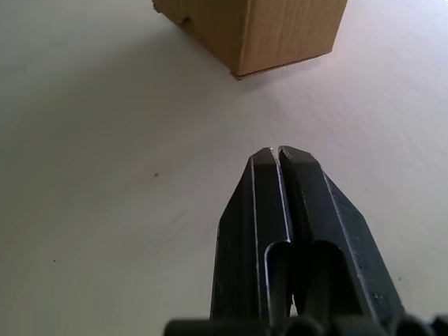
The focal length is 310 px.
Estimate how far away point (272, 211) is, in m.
0.07
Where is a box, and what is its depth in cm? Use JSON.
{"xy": [260, 5], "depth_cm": 14.7}
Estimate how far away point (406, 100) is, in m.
0.19
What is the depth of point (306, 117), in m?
0.17
